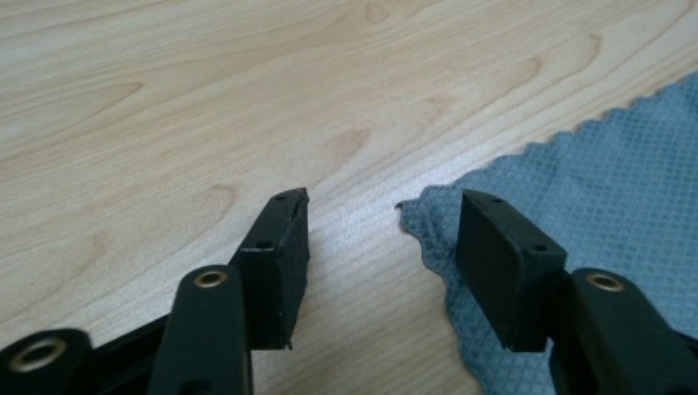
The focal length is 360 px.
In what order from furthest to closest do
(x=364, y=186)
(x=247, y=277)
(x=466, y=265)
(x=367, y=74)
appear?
1. (x=367, y=74)
2. (x=364, y=186)
3. (x=466, y=265)
4. (x=247, y=277)

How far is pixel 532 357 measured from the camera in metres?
0.083

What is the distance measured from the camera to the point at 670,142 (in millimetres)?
131

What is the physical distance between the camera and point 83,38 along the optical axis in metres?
0.155

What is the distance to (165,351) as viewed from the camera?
1.98 inches

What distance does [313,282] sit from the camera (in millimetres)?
106

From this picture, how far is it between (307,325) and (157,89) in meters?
0.110

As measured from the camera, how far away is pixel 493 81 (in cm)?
14.5

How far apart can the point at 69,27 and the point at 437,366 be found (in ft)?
0.660

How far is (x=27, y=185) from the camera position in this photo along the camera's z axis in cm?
12.0

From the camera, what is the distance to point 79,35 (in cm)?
15.6

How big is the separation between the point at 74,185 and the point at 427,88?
13.2 cm

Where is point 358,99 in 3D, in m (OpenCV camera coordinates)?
(0.003, -0.038, 0.139)

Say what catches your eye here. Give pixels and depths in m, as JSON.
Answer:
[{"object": "cloth", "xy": [593, 180], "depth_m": 0.123}]

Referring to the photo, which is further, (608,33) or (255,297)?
(608,33)

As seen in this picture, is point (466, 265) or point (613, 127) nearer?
point (466, 265)

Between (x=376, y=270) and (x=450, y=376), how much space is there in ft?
0.112

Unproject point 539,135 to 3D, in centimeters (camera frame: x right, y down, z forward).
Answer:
(7.0, -2.3, 13.2)
